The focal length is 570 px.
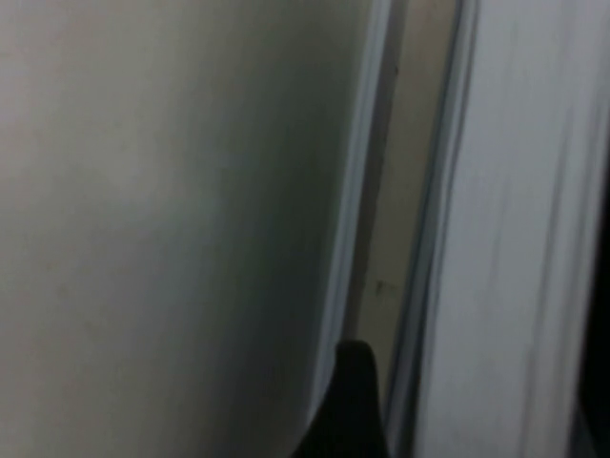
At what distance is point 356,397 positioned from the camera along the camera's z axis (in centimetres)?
8.6

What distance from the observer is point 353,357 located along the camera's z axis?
10.1 cm

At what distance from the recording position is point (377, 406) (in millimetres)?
84

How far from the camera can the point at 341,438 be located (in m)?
0.07
